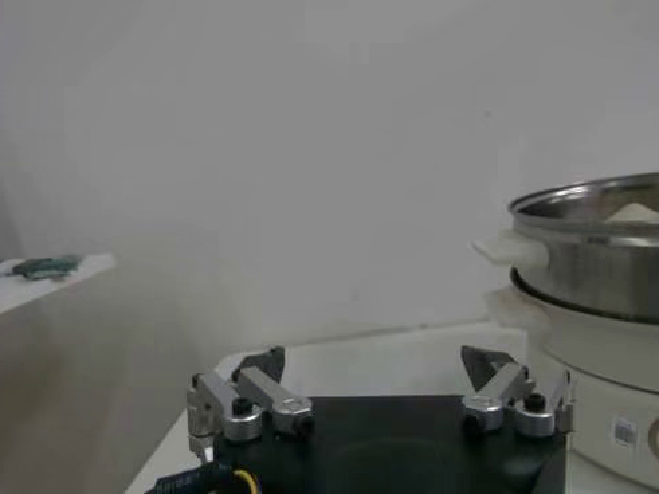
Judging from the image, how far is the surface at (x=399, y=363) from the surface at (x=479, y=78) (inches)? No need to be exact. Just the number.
17

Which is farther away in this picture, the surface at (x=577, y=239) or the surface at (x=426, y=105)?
surface at (x=426, y=105)

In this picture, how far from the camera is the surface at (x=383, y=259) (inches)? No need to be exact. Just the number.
28

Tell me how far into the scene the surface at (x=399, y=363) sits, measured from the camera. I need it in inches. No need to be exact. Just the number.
24

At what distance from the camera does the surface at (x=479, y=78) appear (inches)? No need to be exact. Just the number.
25

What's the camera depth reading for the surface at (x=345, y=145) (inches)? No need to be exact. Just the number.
27

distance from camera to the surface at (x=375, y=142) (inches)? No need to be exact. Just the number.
27

